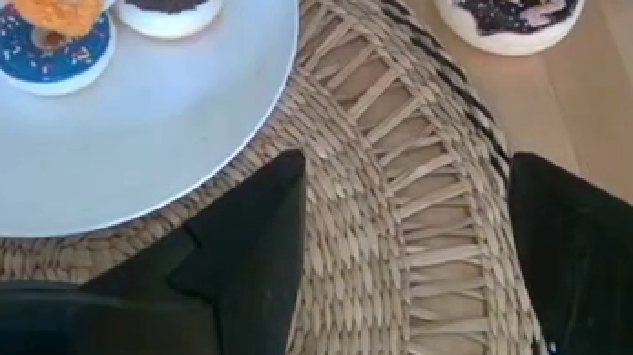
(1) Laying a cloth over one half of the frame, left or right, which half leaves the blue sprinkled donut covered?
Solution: left
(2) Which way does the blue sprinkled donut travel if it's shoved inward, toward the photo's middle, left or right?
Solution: right
